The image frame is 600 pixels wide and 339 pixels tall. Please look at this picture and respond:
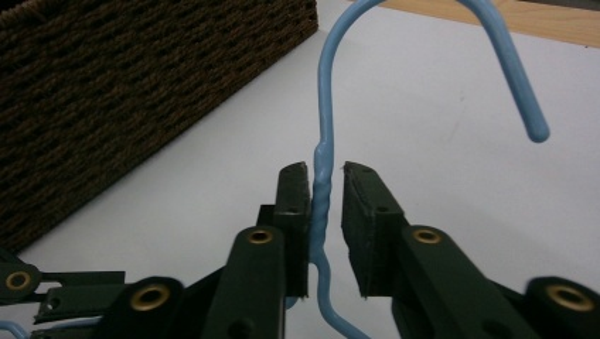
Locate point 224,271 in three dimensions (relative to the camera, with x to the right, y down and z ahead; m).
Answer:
(-0.014, 0.020, 0.059)

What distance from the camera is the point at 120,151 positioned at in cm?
23.2

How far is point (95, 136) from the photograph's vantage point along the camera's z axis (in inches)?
8.46

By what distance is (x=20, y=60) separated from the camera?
6.75 inches

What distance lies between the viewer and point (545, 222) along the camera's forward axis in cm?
16.1

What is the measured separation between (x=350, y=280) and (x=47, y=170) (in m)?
0.208

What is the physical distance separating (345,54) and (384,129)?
4.17 inches

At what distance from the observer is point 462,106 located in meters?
0.222

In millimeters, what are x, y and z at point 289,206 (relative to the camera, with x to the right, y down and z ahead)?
(-3, 10, 79)

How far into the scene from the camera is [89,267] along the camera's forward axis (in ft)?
0.659

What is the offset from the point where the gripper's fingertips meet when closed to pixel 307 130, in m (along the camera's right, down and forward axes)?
(-0.002, -0.036, 0.126)

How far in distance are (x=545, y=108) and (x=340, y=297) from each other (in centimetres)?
18.7

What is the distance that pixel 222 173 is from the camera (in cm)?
22.9

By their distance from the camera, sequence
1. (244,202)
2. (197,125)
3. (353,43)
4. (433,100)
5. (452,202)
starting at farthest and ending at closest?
(353,43), (197,125), (433,100), (244,202), (452,202)

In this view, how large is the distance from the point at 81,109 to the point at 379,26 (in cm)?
27.1

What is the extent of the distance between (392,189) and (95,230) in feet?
0.685

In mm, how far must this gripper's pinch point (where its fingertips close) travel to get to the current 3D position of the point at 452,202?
105

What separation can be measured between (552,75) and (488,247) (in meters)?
0.153

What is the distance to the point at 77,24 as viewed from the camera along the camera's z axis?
0.593 feet

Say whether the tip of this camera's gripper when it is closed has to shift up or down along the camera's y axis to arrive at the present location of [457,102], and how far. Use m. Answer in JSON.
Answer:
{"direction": "up", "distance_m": 0.056}

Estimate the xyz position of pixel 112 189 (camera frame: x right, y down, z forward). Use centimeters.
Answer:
(-14.7, 1.6, 24.1)

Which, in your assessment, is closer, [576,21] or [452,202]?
[452,202]

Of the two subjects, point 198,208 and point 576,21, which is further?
point 576,21

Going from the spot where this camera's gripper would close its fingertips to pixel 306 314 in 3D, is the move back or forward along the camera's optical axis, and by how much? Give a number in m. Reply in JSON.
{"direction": "forward", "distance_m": 0.045}

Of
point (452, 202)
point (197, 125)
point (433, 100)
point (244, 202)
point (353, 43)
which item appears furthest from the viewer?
point (353, 43)

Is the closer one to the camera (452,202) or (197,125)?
(452,202)

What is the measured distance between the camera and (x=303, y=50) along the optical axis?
1.014ft
